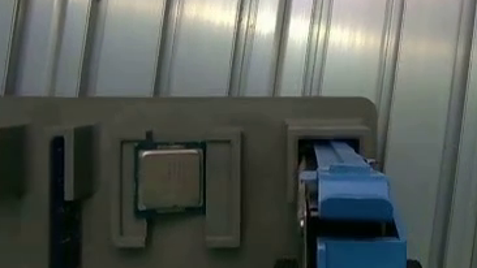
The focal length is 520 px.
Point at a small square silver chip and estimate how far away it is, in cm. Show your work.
Pixel: (170, 180)
Endpoints: (138, 179), (201, 179)
Size in pixels = 201 − 138 = 63 px
Real size ≈ 3.1 cm
Distance = focal length × real size ÷ size in pixels = 520 × 3.1 ÷ 63 = 25.6 cm
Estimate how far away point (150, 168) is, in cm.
25.9
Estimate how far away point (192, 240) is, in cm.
26.8
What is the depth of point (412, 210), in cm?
28.1
